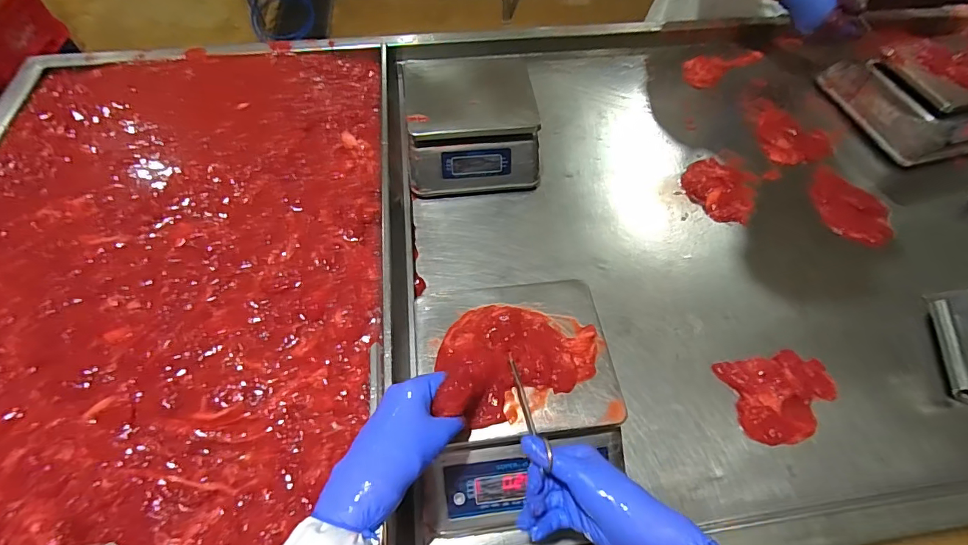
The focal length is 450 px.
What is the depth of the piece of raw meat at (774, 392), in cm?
61.6
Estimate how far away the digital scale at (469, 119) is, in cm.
82.3
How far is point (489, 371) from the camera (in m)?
0.449
